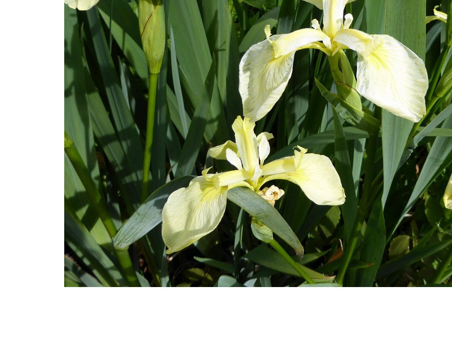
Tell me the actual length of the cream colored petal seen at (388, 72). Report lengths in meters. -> approximately 0.052 m
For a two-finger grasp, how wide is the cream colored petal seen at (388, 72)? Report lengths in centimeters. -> approximately 3.1 cm
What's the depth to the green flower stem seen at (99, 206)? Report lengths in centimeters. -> approximately 39.8 cm
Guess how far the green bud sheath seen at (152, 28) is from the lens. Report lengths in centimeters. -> approximately 36.1 cm
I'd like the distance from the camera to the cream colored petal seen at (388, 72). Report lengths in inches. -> approximately 12.6 in
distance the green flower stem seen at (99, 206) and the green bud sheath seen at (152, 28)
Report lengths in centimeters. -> approximately 11.3 cm
